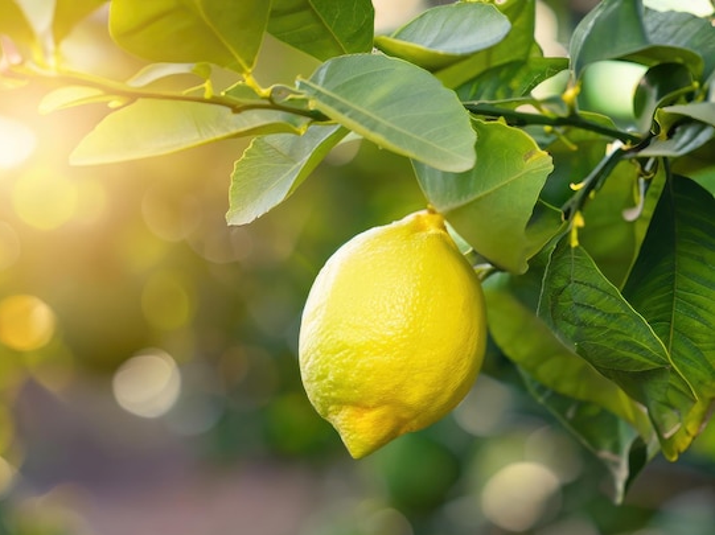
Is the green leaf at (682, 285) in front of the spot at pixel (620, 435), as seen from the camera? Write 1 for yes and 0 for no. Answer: 1
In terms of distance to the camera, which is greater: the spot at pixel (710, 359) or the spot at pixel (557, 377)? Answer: the spot at pixel (557, 377)
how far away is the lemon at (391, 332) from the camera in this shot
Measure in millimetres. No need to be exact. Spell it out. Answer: five hundred fifty-five millimetres
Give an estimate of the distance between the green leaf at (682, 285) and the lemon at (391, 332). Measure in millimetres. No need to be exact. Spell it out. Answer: one hundred eleven millimetres
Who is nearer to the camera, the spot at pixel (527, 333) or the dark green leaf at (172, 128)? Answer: the dark green leaf at (172, 128)
